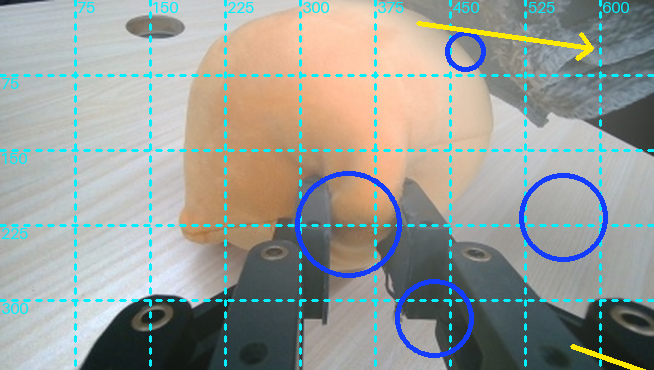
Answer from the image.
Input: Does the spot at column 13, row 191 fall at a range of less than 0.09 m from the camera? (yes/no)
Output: no
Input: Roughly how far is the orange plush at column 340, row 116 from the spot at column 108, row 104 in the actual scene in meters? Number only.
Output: 0.211
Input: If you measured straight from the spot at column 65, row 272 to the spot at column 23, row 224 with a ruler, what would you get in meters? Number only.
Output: 0.037
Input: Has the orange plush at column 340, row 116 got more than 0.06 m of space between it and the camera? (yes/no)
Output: yes
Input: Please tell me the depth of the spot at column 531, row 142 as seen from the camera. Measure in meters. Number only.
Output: 0.285
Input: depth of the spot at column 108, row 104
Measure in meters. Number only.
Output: 0.225
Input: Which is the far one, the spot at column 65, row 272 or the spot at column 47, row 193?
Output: spot at column 47, row 193
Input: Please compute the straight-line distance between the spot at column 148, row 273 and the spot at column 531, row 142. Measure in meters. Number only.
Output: 0.299
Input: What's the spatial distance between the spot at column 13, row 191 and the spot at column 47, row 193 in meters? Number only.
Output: 0.015
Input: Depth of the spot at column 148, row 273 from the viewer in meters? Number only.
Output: 0.153
